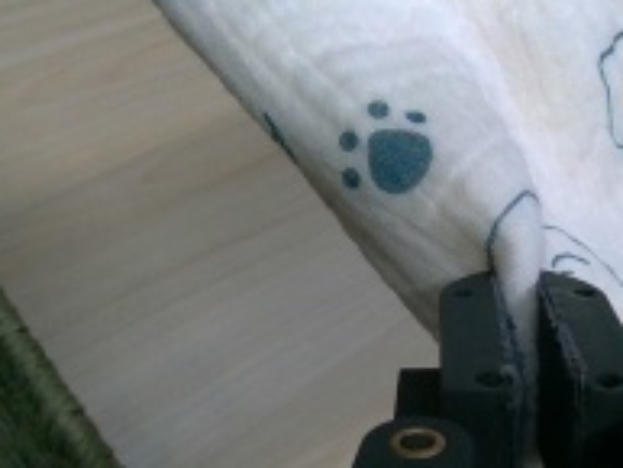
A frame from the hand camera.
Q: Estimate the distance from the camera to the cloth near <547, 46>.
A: 0.139 metres
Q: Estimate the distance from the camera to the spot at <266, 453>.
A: 0.289 metres
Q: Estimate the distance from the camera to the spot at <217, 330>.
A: 0.319 metres
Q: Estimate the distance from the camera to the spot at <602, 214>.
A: 0.141 metres
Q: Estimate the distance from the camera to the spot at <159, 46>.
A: 0.413 metres
